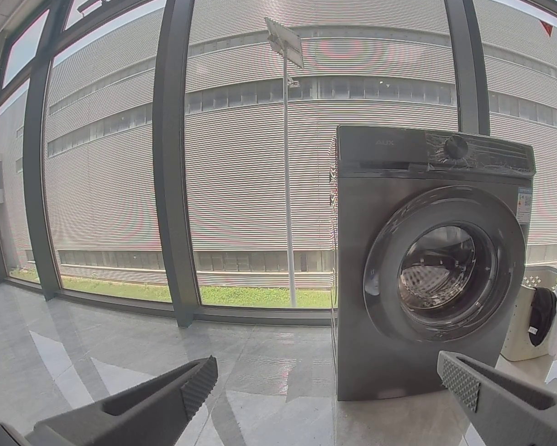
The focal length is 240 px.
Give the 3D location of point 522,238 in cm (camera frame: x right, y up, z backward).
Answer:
(63.1, -3.0, -41.5)

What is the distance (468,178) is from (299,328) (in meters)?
0.99

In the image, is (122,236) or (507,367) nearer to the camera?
(507,367)

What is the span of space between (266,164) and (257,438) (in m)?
1.09

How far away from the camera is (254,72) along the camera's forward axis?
3.594 ft

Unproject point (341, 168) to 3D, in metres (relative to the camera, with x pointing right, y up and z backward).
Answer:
(0.140, 0.125, -0.519)

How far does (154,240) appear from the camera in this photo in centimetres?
132.9

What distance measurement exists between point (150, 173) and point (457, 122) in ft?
5.38

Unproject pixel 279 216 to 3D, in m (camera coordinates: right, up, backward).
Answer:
(0.005, 0.033, -1.166)

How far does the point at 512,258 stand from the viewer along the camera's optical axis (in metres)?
0.44

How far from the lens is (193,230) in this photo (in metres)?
1.27

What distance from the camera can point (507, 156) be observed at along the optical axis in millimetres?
433

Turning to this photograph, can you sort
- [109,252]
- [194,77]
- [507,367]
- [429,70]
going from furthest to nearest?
[109,252], [194,77], [429,70], [507,367]

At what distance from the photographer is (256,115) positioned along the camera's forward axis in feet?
3.70

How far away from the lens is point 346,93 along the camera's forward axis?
3.345 feet

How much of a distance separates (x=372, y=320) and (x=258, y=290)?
0.82 m

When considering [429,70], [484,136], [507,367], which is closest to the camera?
[484,136]

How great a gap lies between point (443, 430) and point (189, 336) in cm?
115.9

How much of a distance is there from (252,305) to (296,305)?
0.25 metres

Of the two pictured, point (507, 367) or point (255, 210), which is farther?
point (255, 210)

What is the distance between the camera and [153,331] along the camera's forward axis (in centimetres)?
116.5

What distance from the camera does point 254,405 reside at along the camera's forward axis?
0.67 metres
